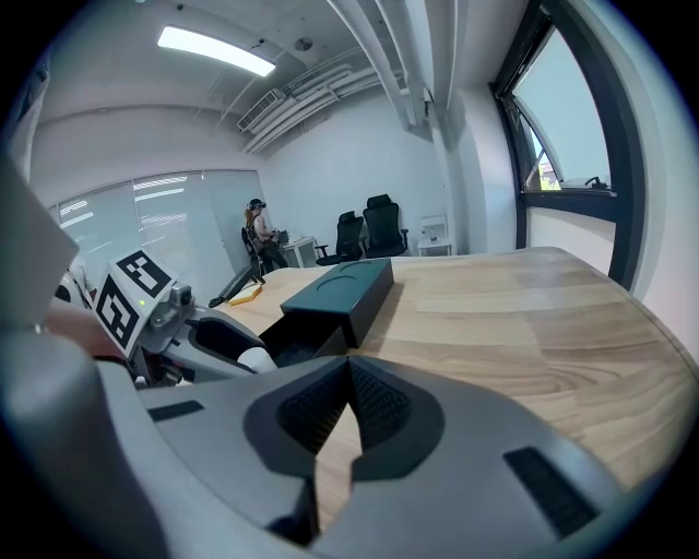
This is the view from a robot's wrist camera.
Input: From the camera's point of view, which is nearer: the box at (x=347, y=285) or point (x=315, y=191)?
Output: the box at (x=347, y=285)
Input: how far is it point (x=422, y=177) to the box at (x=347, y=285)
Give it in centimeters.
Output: 238.2 centimeters
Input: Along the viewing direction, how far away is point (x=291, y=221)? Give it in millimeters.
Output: 3081 millimeters
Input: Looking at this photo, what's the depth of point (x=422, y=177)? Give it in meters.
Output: 1.972 meters
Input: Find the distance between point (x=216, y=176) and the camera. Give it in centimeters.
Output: 208.3 centimeters
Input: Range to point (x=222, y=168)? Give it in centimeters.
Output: 212.2 centimeters
